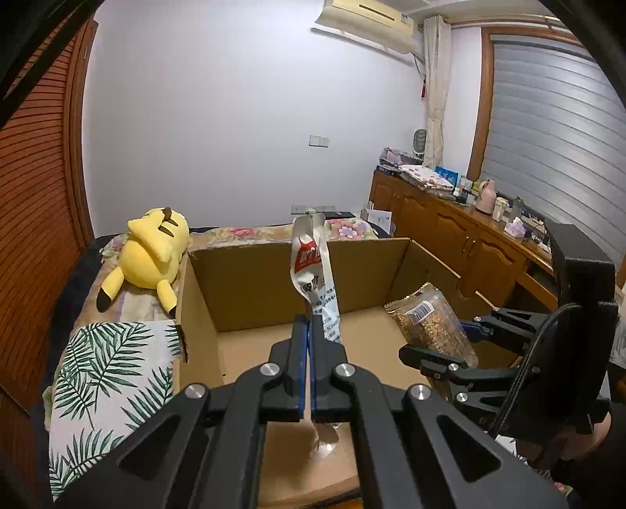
Q1. How far is the wooden cabinet located at x=461, y=234 from the silver snack pouch located at x=314, y=270?
A1. Roughly 59.9 inches.

Q2. What depth does the camera see the silver snack pouch located at x=314, y=270 at?
A2. Maybe 5.4 inches.

Q3. For this image, is the camera closer to the open cardboard box located at x=250, y=286 or not, when compared with the yellow plush toy located at x=150, y=254?
A3. yes

Q4. What is the distance between the camera and the wooden cabinet located at x=461, y=234?
A4. 51.5 inches.

Q5. What's the camera's distance to point x=424, y=311?
A5. I'd estimate 6.4 inches.

